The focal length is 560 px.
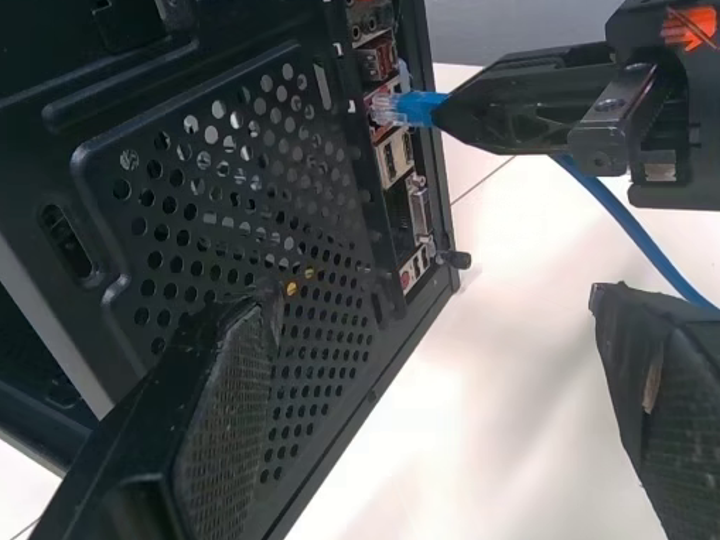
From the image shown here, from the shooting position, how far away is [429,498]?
219 millimetres

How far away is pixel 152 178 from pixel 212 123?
0.025 m

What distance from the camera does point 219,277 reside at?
168 millimetres

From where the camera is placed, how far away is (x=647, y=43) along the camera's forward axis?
0.131m

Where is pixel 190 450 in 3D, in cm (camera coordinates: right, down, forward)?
(-1.9, 2.0, 6.3)

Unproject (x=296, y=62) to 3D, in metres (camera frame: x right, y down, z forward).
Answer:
(-0.021, -0.068, 0.181)

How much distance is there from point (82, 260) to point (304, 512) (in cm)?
14.0

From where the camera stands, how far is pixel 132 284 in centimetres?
14.4

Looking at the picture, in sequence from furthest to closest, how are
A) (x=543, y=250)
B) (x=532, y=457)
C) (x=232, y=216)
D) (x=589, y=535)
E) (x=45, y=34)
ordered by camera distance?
(x=543, y=250) → (x=532, y=457) → (x=589, y=535) → (x=232, y=216) → (x=45, y=34)

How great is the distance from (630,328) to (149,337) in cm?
11.8

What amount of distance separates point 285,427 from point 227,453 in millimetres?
139

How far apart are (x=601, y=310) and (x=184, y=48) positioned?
121 mm

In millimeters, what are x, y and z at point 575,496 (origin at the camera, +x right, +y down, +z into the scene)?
(80, 85, 205)

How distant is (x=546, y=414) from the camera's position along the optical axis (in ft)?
0.777

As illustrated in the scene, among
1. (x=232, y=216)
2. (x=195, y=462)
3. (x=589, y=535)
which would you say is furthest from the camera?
(x=589, y=535)

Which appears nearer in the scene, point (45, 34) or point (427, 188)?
point (45, 34)

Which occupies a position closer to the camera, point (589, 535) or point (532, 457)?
point (589, 535)

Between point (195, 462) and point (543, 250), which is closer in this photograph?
point (195, 462)

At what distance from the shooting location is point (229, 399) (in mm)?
76

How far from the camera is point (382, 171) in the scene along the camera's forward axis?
23.4 centimetres

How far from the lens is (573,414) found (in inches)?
9.20

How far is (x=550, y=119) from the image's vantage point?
163mm

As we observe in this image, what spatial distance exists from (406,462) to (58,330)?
0.494 ft
